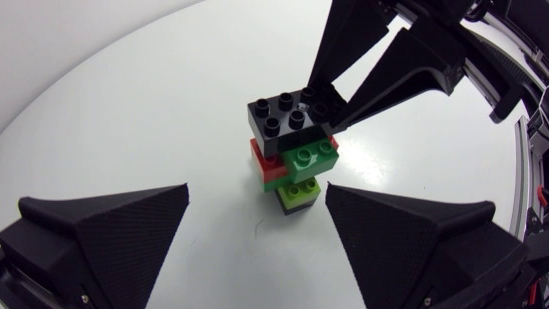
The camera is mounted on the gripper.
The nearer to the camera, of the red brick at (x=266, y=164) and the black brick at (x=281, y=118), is the black brick.
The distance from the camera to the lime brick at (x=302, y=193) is 18.5 cm.
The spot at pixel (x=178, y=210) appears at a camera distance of 9.7 cm.
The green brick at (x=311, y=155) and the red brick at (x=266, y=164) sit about 3.5 cm from each other.
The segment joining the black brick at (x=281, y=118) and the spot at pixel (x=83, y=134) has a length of 32.9 cm.
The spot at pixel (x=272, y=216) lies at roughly 22.0 cm from the camera.
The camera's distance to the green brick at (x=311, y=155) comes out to 14.4 cm.
